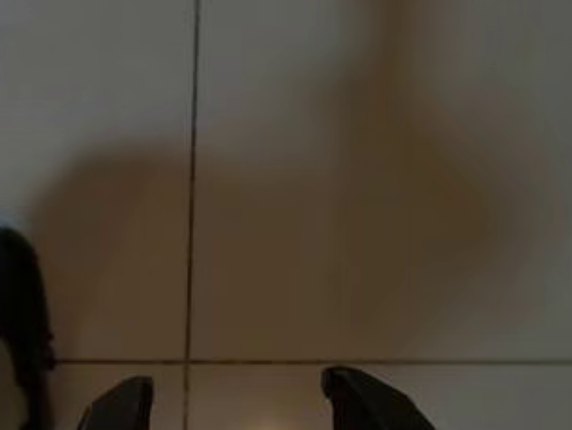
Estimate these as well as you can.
(1) Any idea how far the surface at (134,66) is from the surface at (147,372)? In centimeters, please. Digits only.
Solution: 22.8
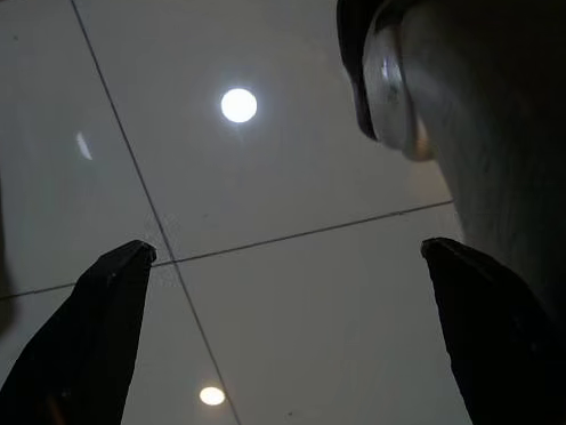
(2) Any idea how far the surface at (196,338) is from the surface at (171,34)? In centimeters, please. Digits only.
Solution: 45.2
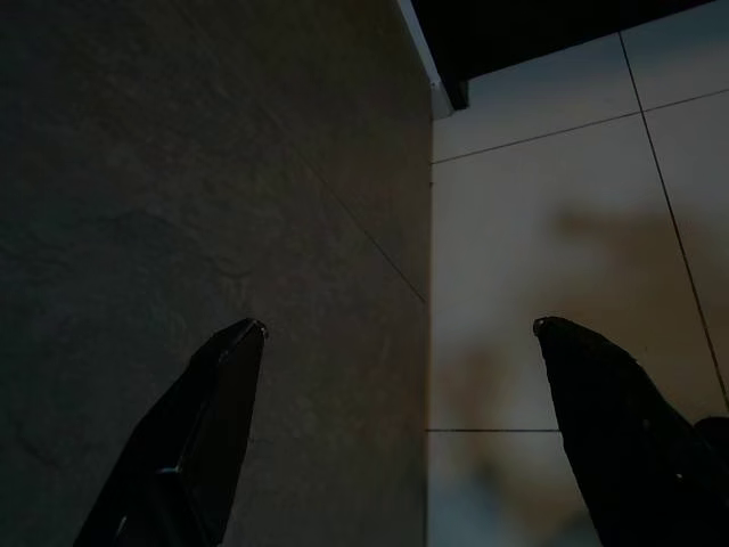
(3) Any idea how far the surface at (326,247) is from the surface at (333,392)? In centimeters, please. Digits only.
Solution: 13.9
